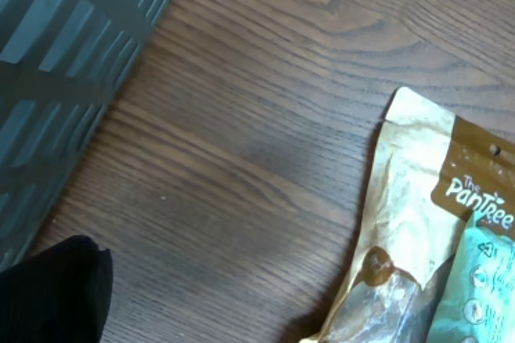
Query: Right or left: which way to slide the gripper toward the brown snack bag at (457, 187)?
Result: right
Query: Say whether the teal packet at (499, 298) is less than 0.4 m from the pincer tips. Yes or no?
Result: yes
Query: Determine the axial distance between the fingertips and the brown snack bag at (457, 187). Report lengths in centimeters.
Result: 15.8
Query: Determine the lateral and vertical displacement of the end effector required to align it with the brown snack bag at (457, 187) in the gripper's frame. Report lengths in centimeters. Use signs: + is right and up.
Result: (8.5, -9.7)
